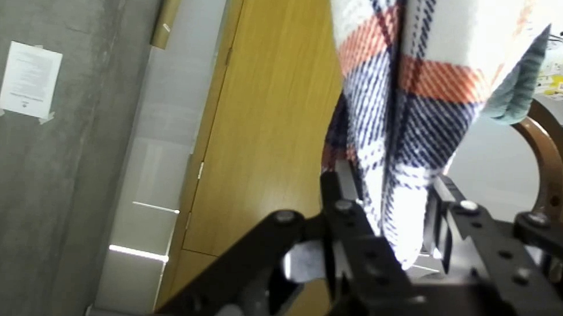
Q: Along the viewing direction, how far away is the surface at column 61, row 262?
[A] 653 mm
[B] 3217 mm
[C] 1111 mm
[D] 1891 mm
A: D
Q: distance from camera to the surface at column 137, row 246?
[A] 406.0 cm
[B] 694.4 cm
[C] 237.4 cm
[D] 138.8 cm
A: C
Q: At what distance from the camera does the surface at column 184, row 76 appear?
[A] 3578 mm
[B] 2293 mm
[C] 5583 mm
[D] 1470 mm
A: B
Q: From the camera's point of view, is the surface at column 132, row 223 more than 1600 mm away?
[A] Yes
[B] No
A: A
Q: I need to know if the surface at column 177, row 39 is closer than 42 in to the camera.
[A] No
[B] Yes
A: A
